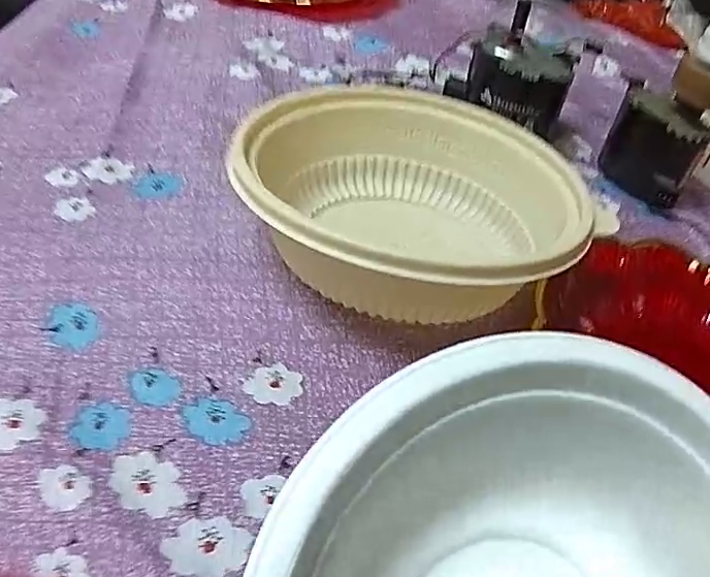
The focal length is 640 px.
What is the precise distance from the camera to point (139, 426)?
0.205 meters

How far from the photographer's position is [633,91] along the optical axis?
0.341m

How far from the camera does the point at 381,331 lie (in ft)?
0.815

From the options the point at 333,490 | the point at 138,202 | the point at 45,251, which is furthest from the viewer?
the point at 138,202

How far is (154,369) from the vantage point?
0.731ft

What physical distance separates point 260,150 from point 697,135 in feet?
0.807

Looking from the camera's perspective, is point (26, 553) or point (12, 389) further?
point (12, 389)

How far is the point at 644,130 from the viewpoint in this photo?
33.3 centimetres

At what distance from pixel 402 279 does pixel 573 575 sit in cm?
10.5

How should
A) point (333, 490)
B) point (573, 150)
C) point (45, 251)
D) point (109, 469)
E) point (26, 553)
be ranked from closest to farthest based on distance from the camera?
point (333, 490)
point (26, 553)
point (109, 469)
point (45, 251)
point (573, 150)

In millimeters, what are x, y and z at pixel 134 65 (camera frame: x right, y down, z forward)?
(-141, -153, 385)

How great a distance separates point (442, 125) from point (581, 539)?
0.705 feet

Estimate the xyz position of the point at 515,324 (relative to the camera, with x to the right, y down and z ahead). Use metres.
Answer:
(0.067, 0.014, 0.261)

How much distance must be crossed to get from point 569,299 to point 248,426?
5.48 inches

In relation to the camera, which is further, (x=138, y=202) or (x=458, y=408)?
(x=138, y=202)

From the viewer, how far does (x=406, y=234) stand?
0.289 metres

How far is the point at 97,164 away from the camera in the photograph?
303 millimetres

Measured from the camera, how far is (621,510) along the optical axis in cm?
13.9

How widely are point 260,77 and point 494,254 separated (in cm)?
19.7

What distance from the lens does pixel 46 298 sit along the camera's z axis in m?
0.238

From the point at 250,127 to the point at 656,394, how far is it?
0.185 meters

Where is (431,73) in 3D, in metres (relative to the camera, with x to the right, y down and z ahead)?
(0.051, -0.146, 0.408)
